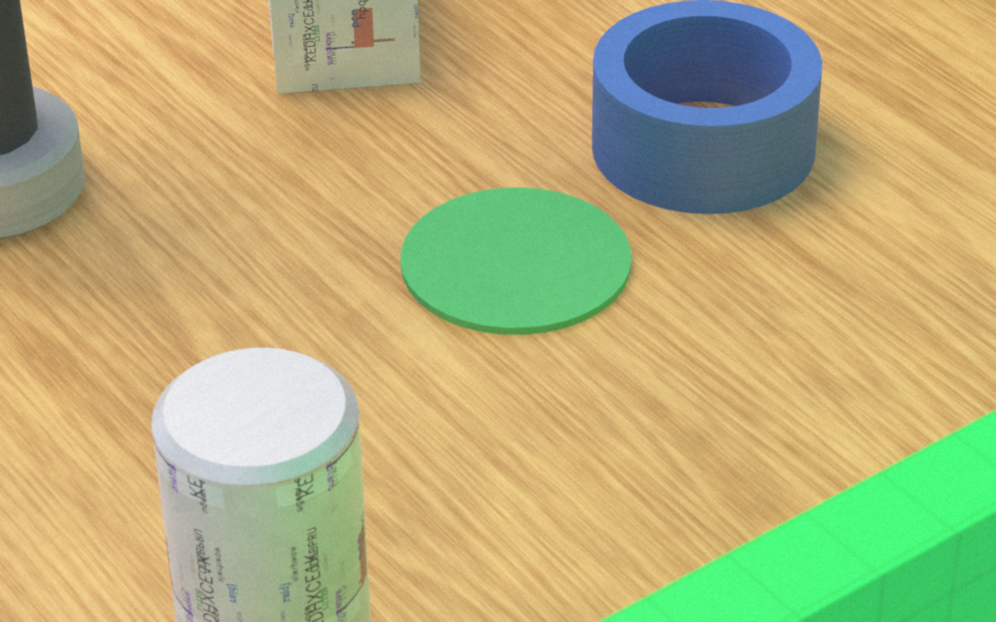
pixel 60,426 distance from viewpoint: 107 cm
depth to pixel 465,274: 114 cm
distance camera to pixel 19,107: 115 cm
